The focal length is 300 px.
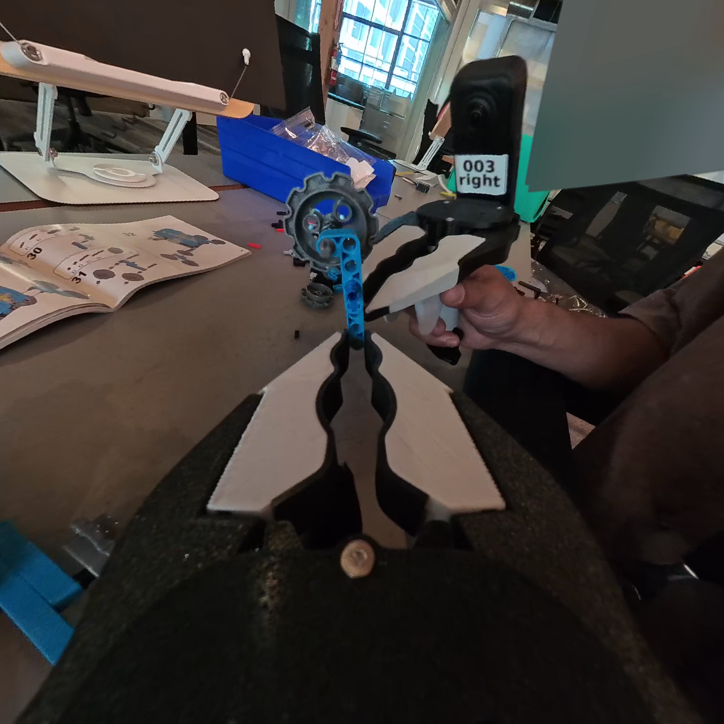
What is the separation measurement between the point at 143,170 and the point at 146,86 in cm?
18.7

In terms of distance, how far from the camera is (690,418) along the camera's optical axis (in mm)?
213

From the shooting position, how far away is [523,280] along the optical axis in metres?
0.651

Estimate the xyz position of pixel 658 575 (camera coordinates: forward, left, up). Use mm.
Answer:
(196, -191, -137)

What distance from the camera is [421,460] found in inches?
2.89

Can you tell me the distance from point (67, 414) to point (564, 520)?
0.251 metres

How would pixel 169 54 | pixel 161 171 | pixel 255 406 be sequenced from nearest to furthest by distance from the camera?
pixel 255 406 < pixel 169 54 < pixel 161 171

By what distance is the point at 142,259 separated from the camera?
30.0 cm

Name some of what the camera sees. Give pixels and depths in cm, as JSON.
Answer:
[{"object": "blue perforated beam", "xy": [351, 286], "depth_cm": 12.7}, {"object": "large grey toothed wheel", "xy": [330, 231], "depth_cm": 12.1}]

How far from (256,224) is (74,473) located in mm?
413

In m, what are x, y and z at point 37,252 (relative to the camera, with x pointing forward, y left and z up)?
(0.268, 0.286, 0.097)

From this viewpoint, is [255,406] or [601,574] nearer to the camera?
[601,574]

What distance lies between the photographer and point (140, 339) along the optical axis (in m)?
0.241

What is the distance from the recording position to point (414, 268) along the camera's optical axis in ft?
0.585

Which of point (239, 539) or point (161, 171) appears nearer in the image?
point (239, 539)

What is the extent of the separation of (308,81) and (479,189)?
1.824 m

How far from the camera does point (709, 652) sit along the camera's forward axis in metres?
0.164

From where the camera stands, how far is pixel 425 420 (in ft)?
0.278
